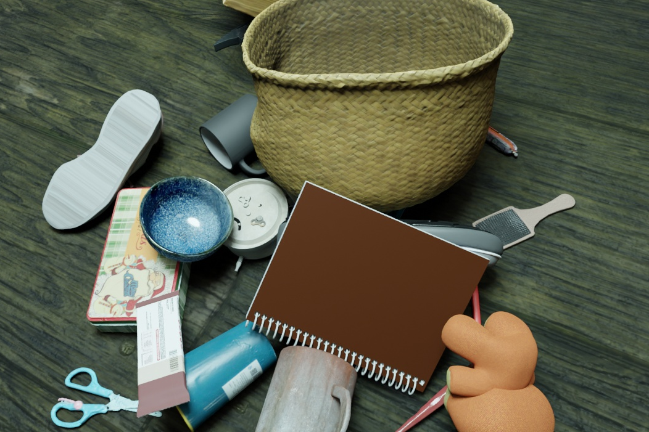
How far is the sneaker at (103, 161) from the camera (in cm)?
84.0
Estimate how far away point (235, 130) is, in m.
0.79
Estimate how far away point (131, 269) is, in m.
0.73
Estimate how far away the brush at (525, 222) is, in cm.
72.0
